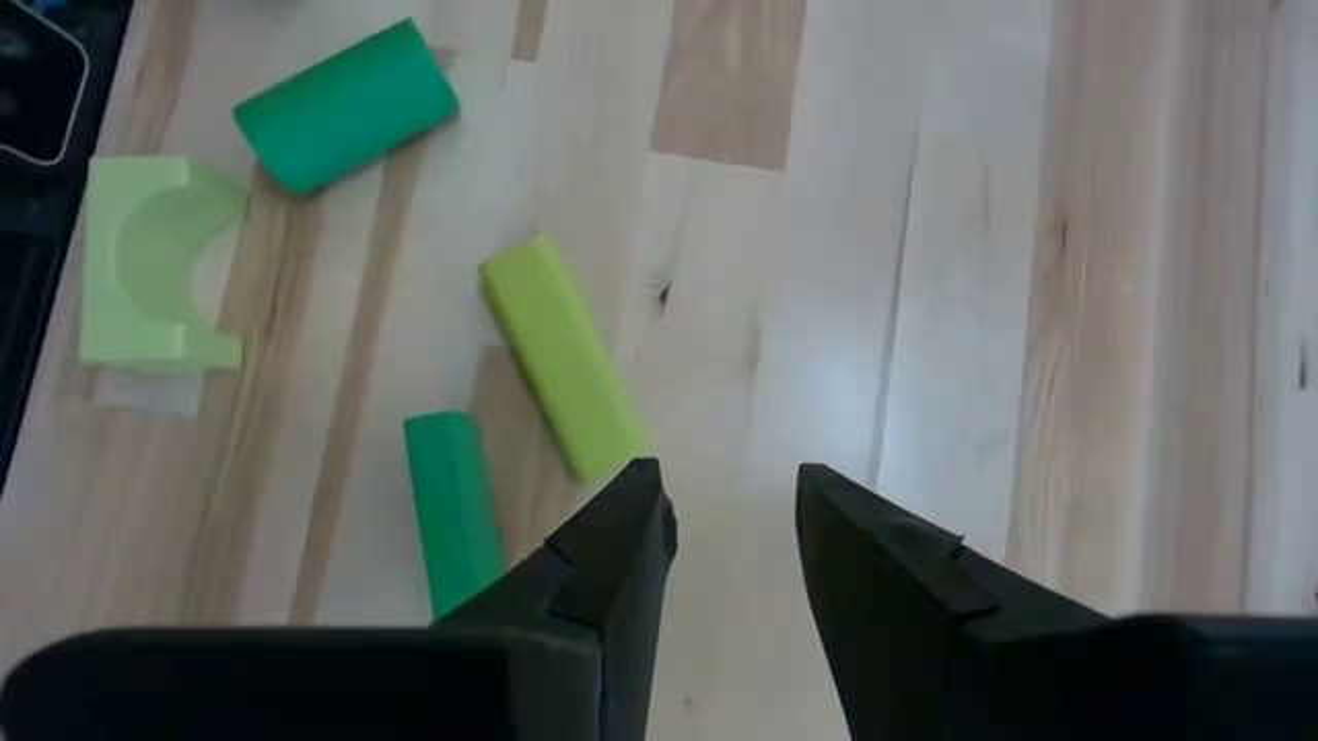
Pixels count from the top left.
[request] How long would a straight line from the lime bar at pixel x=532, y=295 to the green block at pixel x=322, y=124 be?
[reply] It comes to 0.081 meters.
[request] How long is it, the green block at pixel x=322, y=124?
[reply] It's about 0.060 meters long.
